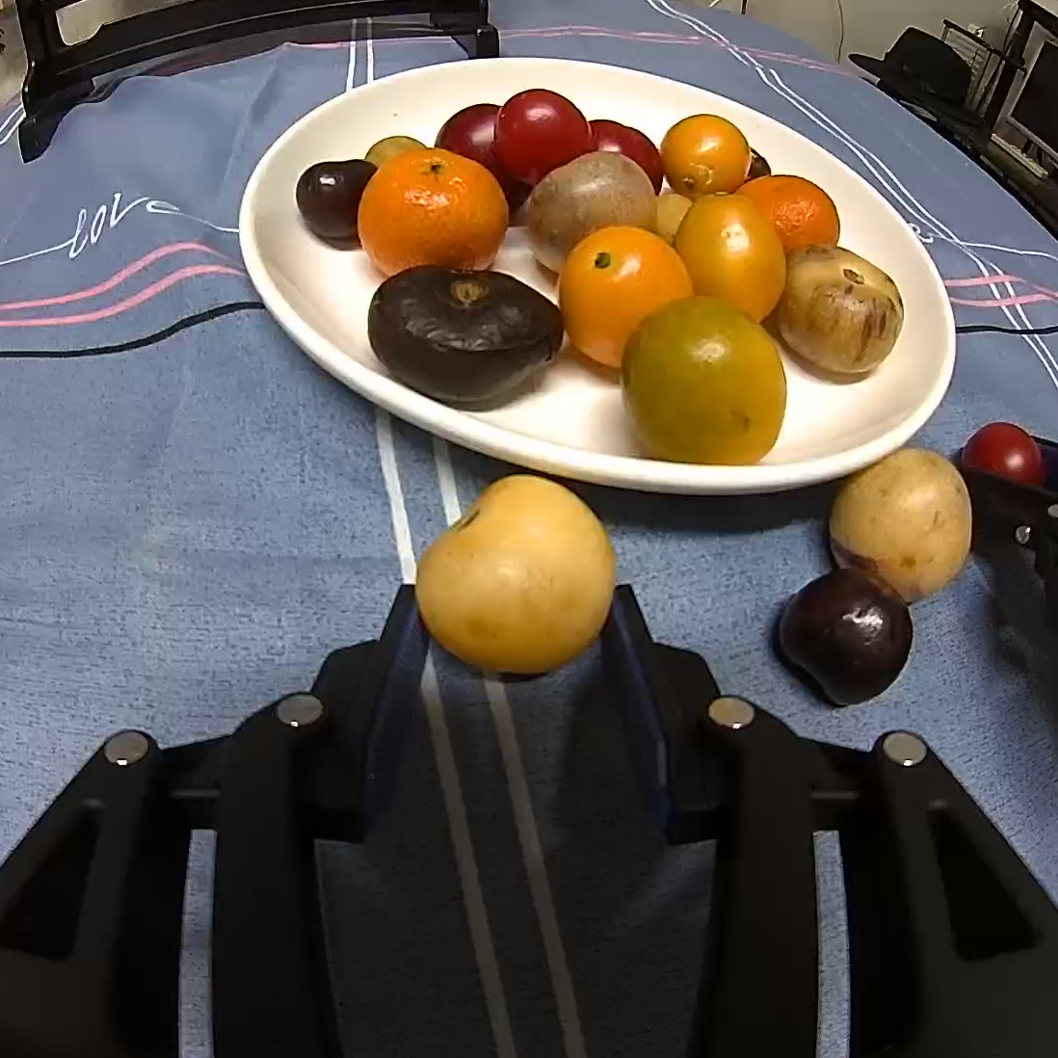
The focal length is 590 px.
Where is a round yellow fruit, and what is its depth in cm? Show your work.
Pixel: (515, 573)
Edges: (451, 654), (592, 513)
Size in the image = sqrt((592 - 451)**2 + (654 - 513)**2) = 199 px
Real size ~ 3.7 cm
Depth = focal length * real size / size in the image = 590 * 3.7 / 199 = 11.0 cm
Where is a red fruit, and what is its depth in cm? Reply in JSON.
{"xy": [1001, 454], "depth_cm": 14.1}
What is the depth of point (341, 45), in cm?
36.8
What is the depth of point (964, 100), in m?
0.814
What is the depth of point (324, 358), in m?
0.125
